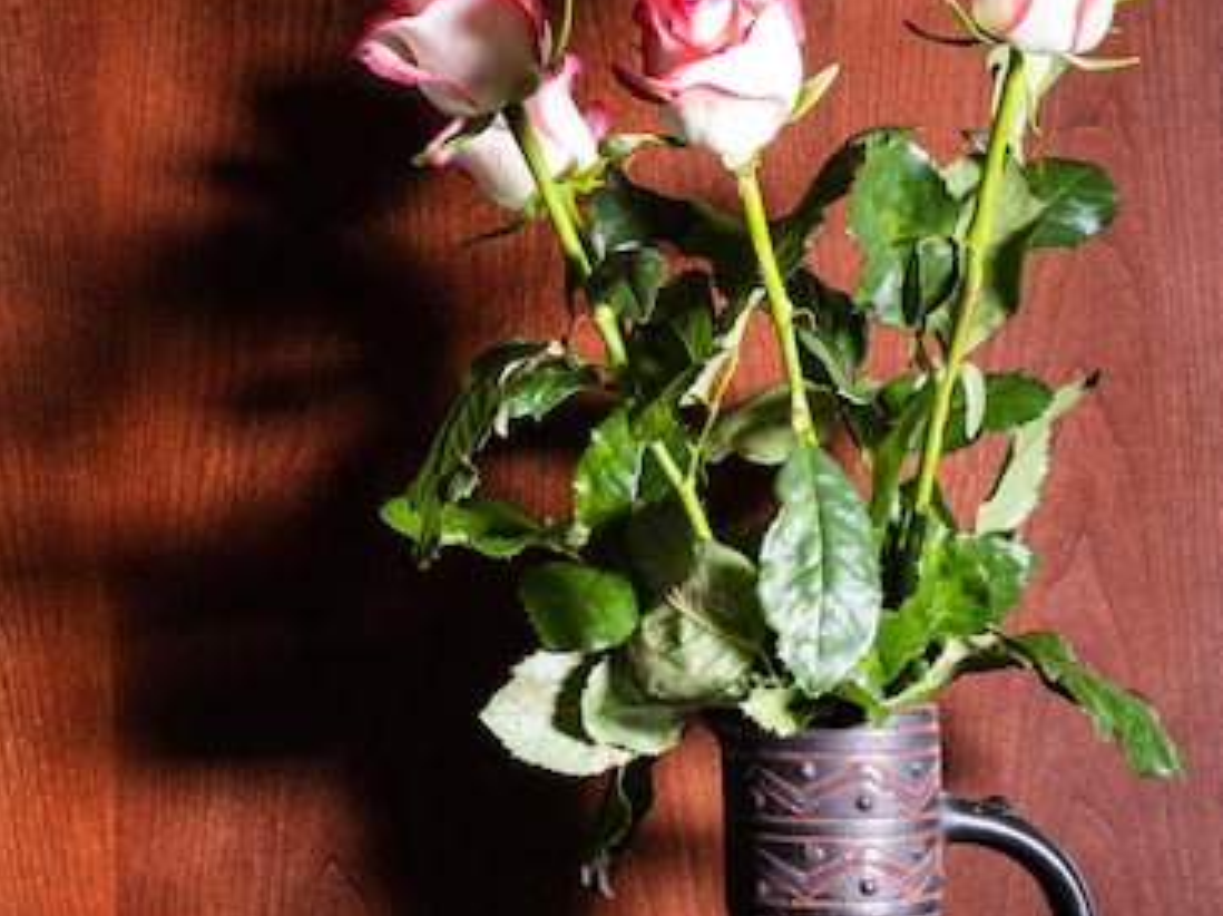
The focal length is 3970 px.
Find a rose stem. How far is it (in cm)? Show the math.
Position in the image: (970, 285)
Opposite edges: (917, 543), (1020, 55)
Size in the image = √((1020 − 917)² + (543 − 55)²) = 499 px
True size ≈ 14.1 cm
Depth = focal length × true size / size in the image = 3970 × 14.1 / 499 = 112.2 cm
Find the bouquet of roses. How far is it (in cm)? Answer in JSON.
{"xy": [740, 279], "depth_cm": 116.8}
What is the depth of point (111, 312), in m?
1.302
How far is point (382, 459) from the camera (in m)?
1.293
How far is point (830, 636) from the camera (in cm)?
107.5
